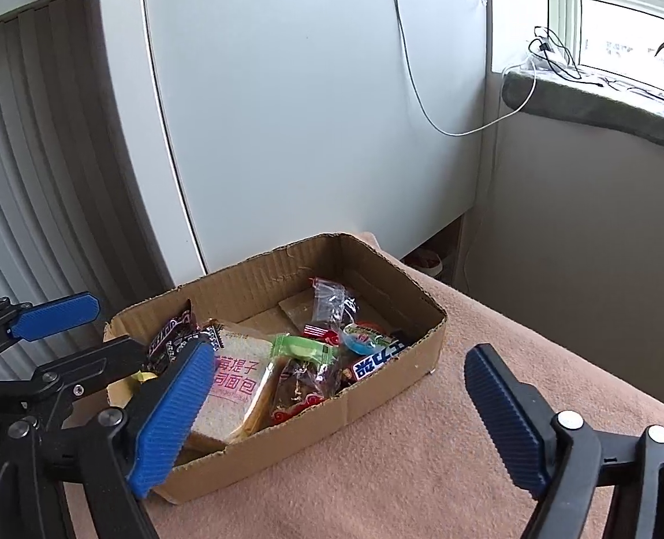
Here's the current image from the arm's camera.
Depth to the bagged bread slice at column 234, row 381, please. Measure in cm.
Its depth is about 24.8 centimeters.
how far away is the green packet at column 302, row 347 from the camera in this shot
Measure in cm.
I'd say 26.8 centimeters.
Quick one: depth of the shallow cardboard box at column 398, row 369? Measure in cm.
Roughly 24.6 centimeters.
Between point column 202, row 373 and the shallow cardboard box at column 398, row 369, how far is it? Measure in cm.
~17.2 centimeters
